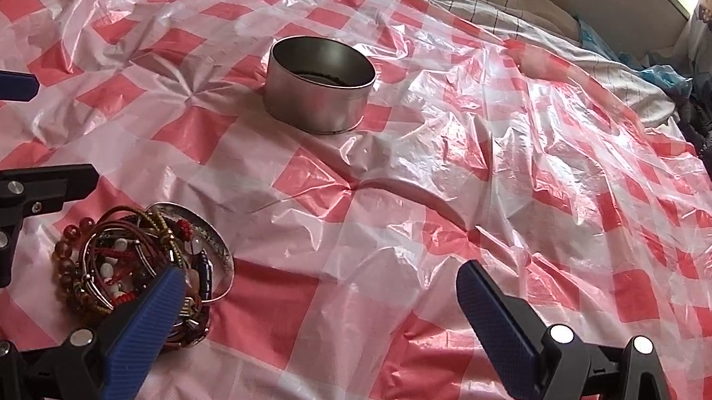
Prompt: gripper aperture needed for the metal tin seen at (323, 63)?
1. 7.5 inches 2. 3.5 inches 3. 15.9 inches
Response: 2

